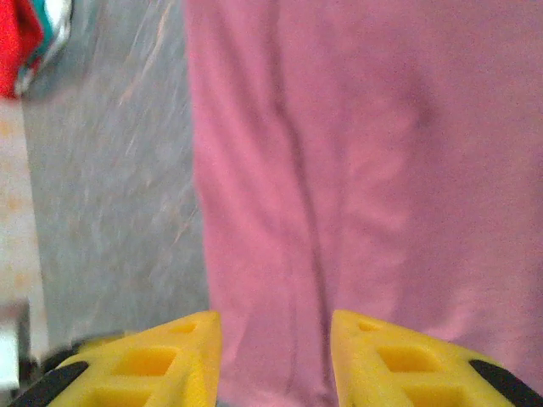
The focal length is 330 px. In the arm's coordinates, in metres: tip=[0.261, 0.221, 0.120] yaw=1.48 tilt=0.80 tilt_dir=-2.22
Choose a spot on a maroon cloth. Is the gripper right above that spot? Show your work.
Maroon cloth: pixel (368, 147)
Where the gripper would land: (407, 259)
Offset right in the picture ≈ -0.022 m
Offset up in the picture ≈ 0.058 m
Picture right, in the arm's axes = (cos(yaw), sin(yaw)) = (cos(1.48), sin(1.48)) = (0.091, 0.996)
Picture up, in the arm's axes = (-sin(yaw), cos(yaw)) = (-0.996, 0.091)
Move = offset right × picture right + offset up × picture up = -0.022 × (0.091, 0.996) + 0.058 × (-0.996, 0.091) = (-0.060, -0.017) m
New position = tip + move = (0.261, 0.221) + (-0.060, -0.017) = (0.201, 0.204) m
Length of the move = √((-0.060)² + (-0.017)²) = 0.062 m
Lined up (within 0.02 m)? 0.062 ≥ 0.02, so no
